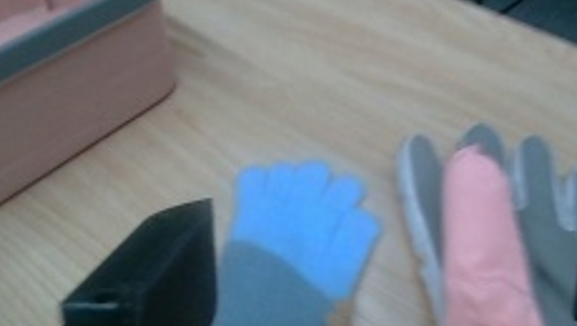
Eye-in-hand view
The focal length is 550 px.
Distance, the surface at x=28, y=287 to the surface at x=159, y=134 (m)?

0.125

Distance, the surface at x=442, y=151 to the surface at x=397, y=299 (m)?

0.113

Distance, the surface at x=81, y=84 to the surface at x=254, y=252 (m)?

0.145

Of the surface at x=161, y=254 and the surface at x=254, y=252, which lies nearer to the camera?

surface at x=161, y=254

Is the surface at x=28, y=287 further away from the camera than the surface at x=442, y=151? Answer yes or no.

No

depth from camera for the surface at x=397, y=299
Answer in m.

0.269

